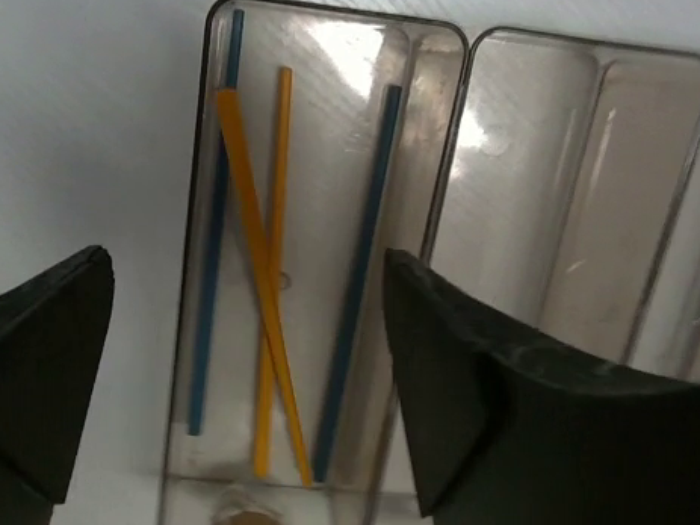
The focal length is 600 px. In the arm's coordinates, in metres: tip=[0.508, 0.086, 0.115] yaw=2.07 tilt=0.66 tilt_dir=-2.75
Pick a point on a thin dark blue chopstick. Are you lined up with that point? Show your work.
Thin dark blue chopstick: at (393, 91)
Where the gripper would land if lowered vertically: (238, 179)
Error right in the picture ~ 0.063 m
Error up in the picture ~ 0.035 m
Picture right, in the arm's axes = (cos(yaw), sin(yaw)) = (cos(2.07), sin(2.07)) = (-0.479, 0.878)
Picture up, in the arm's axes = (-sin(yaw), cos(yaw)) = (-0.878, -0.479)
Move = error right * picture right + error up * picture up = 0.063 * (-0.479, 0.878) + 0.035 * (-0.878, -0.479) = (-0.061, 0.039) m
New position = tip + move = (0.508, 0.086) + (-0.061, 0.039) = (0.447, 0.125) m
Length of the move = sqrt((-0.061)**2 + 0.039**2) = 0.072 m
Lined up (within 0.02 m)? 0.072 >= 0.02, so no
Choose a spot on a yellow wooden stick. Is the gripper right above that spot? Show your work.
Yellow wooden stick: at (229, 109)
Where the gripper would land if lowered vertically: (238, 179)
Error right in the picture ~ -0.003 m
Error up in the picture ~ 0.029 m
Picture right, in the arm's axes = (cos(yaw), sin(yaw)) = (cos(2.07), sin(2.07)) = (-0.479, 0.878)
Picture up, in the arm's axes = (-sin(yaw), cos(yaw)) = (-0.878, -0.479)
Move = error right * picture right + error up * picture up = -0.003 * (-0.479, 0.878) + 0.029 * (-0.878, -0.479) = (-0.024, -0.017) m
New position = tip + move = (0.508, 0.086) + (-0.024, -0.017) = (0.484, 0.069) m
Length of the move = sqrt((-0.024)**2 + (-0.017)**2) = 0.029 m
Lined up (within 0.02 m)? 0.029 >= 0.02, so no
